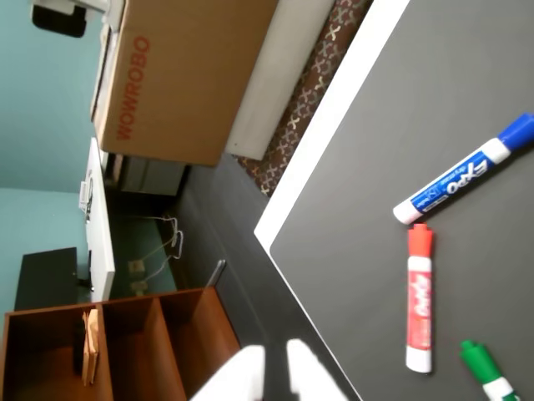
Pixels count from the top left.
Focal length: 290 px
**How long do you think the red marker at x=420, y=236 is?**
12.7 cm

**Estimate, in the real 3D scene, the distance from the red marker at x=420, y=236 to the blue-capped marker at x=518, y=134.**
10.3 cm

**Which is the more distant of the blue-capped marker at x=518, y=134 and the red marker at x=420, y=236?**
the red marker

